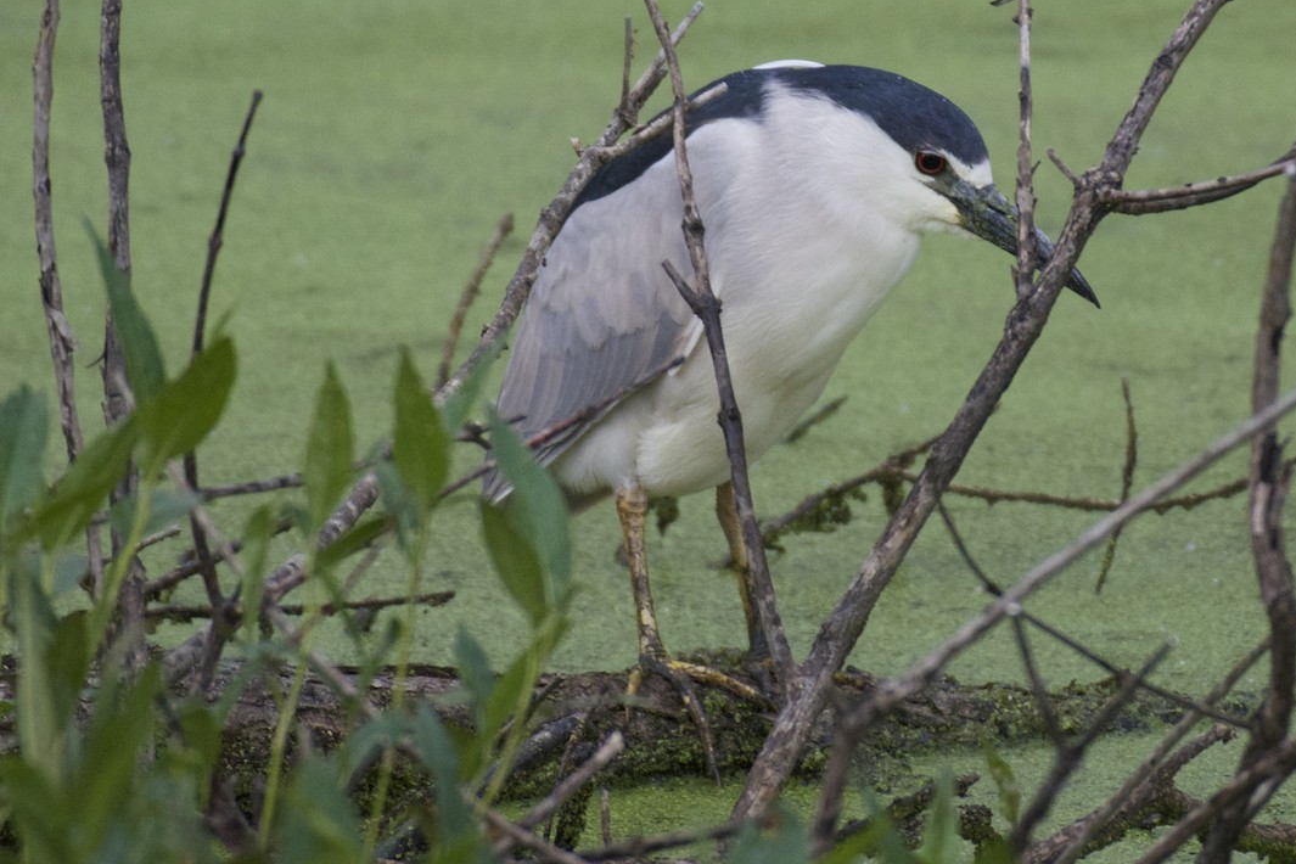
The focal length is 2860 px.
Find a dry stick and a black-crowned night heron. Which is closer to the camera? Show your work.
Dry stick: pixel (487, 343), depth ~ 182.8 cm
Black-crowned night heron: pixel (772, 276), depth ~ 213.2 cm
Comparison: 182.8 < 213.2
Closer: dry stick
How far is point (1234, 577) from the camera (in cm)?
252.1
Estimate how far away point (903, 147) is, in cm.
211.6
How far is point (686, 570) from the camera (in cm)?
255.5
